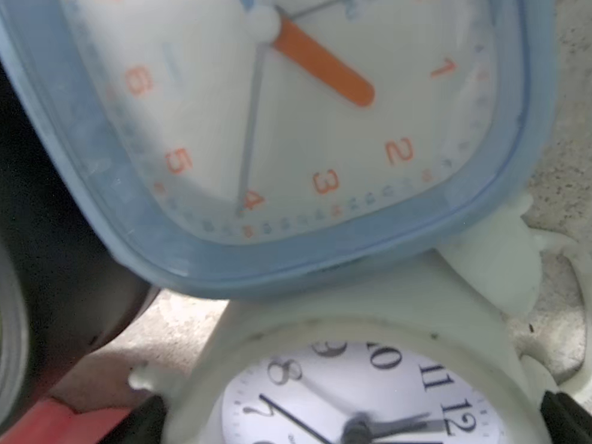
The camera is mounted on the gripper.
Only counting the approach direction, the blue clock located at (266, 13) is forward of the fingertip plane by two centimetres.
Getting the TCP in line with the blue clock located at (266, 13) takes two centimetres to the left and eight centimetres up.
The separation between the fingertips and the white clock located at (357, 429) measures one centimetre.
